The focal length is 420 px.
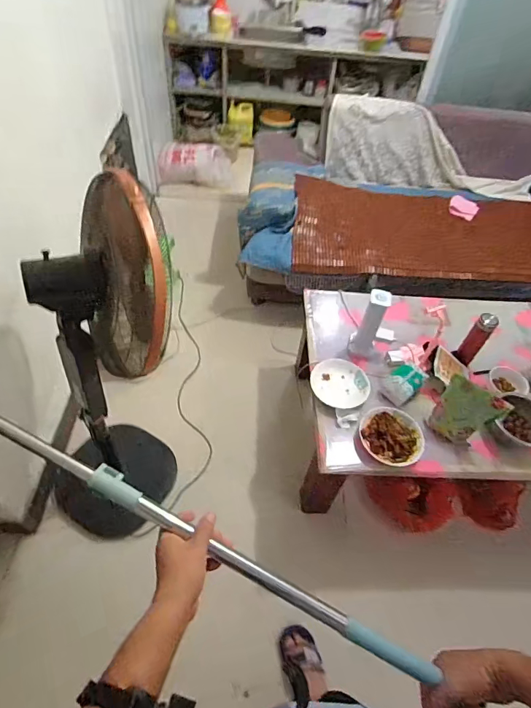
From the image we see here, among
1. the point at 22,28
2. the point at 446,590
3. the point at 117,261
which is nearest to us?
the point at 117,261

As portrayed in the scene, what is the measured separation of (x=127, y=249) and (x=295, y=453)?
1.198 meters

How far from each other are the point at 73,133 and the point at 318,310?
1.297 m

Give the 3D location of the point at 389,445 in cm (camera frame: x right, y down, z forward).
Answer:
(39.5, 29.3, 134.2)

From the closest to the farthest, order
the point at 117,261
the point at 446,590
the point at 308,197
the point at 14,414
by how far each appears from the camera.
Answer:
the point at 117,261
the point at 14,414
the point at 446,590
the point at 308,197

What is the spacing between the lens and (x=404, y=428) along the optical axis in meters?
1.371

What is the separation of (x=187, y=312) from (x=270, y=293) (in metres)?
0.471

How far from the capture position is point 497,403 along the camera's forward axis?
1.257 m

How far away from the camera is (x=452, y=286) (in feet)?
7.455

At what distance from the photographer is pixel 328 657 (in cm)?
140.3

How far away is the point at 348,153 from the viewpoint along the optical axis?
2568 mm

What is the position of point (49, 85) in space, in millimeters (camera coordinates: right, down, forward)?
(-849, -1059, 1654)

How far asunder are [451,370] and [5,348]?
147.4 cm

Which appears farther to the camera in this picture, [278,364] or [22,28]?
[278,364]

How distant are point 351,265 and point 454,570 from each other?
1.436 m

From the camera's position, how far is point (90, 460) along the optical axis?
4.918 ft

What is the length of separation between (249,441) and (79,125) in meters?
1.705

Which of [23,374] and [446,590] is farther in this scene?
[446,590]

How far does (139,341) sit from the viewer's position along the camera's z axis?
1100mm

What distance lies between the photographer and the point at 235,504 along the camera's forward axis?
2.196m

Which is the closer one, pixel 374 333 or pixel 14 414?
pixel 14 414

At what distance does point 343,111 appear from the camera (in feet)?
8.091

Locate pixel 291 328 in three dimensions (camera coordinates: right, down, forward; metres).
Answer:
(0.136, -0.136, 2.205)
